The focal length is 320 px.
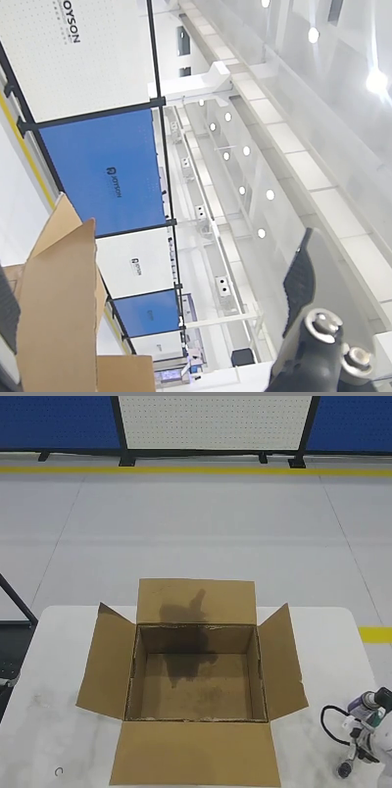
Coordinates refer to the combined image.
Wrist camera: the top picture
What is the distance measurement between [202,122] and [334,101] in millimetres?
3367

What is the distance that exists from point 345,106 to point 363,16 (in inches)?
52.20

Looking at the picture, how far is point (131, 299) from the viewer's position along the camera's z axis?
391.9 cm

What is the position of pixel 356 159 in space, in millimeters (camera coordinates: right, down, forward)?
(2594, -596, 5725)

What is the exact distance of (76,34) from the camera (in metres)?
2.01

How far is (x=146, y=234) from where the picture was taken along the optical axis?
3.39m

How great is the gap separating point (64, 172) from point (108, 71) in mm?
967

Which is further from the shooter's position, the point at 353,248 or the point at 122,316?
the point at 353,248

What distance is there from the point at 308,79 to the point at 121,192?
16.118 feet

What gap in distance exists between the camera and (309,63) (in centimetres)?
633.9

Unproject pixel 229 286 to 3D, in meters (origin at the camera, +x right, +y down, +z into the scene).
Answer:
(0.734, 1.981, 7.133)

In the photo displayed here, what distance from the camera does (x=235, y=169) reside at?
27.460 ft

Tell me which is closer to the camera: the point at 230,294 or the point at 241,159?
the point at 230,294

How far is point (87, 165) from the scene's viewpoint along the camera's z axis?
267.3 cm

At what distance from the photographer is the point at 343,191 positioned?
6.08m

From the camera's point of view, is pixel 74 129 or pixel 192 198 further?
pixel 192 198

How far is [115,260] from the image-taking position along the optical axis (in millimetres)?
3583
